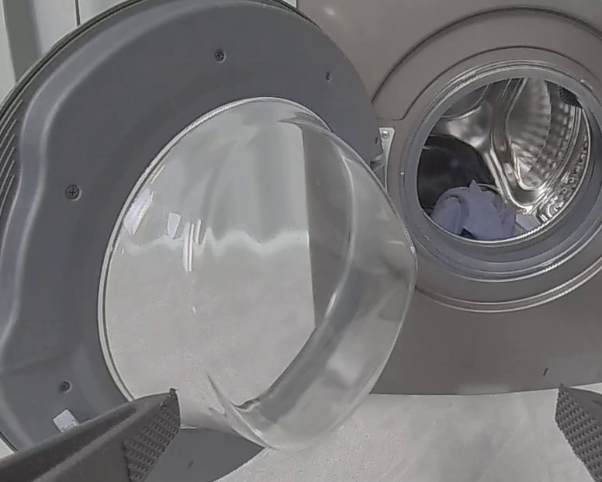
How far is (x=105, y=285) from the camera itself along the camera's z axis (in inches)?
9.58

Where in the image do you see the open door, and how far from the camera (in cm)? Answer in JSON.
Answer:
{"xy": [143, 220], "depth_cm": 24.8}

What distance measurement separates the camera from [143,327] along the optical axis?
0.879 feet

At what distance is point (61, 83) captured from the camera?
0.190m

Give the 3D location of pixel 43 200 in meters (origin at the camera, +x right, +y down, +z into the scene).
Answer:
(-0.137, -0.018, 0.196)

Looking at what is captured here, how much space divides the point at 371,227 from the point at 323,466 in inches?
18.83

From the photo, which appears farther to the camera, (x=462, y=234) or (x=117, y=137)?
(x=462, y=234)

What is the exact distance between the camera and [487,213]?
66.2 centimetres

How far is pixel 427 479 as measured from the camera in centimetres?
61.3

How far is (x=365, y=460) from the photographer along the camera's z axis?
0.660m

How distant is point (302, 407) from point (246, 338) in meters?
0.092

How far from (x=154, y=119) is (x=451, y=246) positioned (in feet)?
1.661

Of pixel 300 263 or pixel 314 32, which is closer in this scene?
pixel 314 32

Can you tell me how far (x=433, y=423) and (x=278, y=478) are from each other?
11.70 inches

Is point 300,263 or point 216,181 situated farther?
point 300,263

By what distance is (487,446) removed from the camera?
2.116 feet

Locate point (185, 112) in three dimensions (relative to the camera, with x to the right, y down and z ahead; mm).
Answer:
(-77, -81, 251)

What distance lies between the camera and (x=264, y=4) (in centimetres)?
27.1
